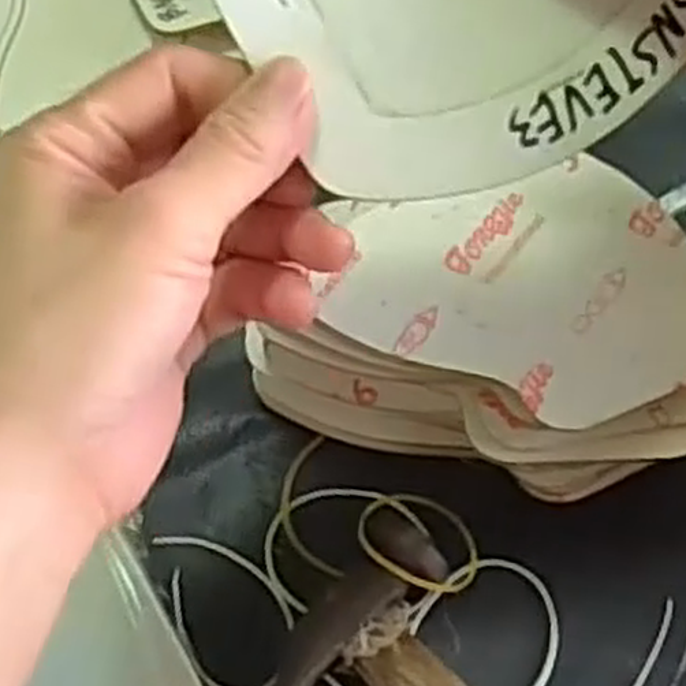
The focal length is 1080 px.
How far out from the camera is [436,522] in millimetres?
392

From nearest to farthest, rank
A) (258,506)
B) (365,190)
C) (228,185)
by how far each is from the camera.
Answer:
1. (228,185)
2. (365,190)
3. (258,506)

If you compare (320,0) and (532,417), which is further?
(532,417)

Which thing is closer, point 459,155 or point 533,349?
point 459,155

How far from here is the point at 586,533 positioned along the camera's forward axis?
390mm

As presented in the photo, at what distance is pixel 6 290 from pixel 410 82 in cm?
10.7

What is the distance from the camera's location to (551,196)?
15.05 inches

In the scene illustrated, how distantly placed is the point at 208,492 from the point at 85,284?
0.638 feet

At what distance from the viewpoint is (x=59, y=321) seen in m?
0.222

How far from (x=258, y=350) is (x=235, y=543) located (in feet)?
0.233

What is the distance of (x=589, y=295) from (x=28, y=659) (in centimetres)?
21.3

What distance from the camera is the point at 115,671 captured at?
34.8 centimetres

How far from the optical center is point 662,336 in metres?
0.353

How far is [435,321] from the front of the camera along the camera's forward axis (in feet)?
1.187

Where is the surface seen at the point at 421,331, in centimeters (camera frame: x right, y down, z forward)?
(2.6, -0.4, 36.0)

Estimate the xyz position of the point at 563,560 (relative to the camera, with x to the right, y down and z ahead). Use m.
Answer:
(0.079, 0.078, 0.386)

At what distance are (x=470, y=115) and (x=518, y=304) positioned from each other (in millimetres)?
111

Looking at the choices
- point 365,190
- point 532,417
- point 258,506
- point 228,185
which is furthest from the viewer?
point 258,506

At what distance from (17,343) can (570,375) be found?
0.620 feet

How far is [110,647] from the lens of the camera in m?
0.350

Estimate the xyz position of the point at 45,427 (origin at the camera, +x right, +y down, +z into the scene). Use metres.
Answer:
(-0.060, 0.017, 0.221)

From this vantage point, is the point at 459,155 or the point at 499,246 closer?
the point at 459,155

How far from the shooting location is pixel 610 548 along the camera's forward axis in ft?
1.273
